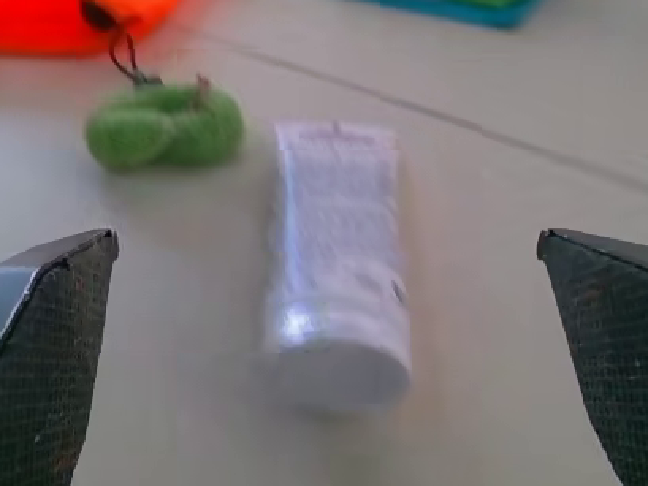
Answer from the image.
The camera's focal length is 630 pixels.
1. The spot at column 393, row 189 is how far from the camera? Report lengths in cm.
roughly 24.5 centimeters
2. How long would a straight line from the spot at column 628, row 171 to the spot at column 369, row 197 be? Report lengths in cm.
roughly 13.2 centimeters
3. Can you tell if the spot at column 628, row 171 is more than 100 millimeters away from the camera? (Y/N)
Y
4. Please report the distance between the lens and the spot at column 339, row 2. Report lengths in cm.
roughly 46.1 centimeters
